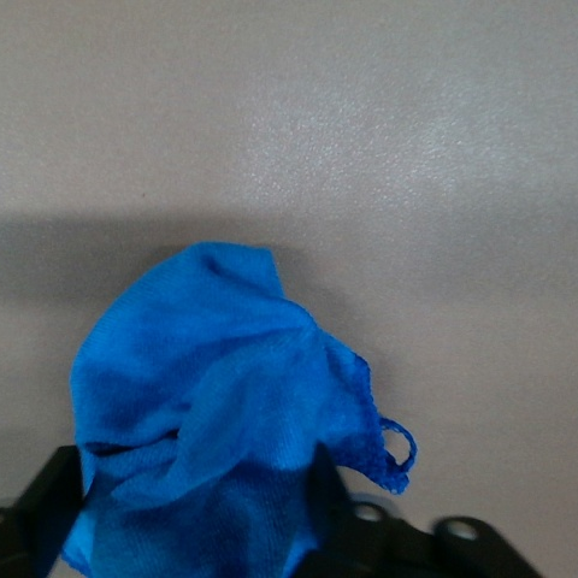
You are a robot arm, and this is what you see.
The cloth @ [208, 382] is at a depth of 13.2cm.
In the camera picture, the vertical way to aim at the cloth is up.
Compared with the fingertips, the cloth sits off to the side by 0.6cm to the right.
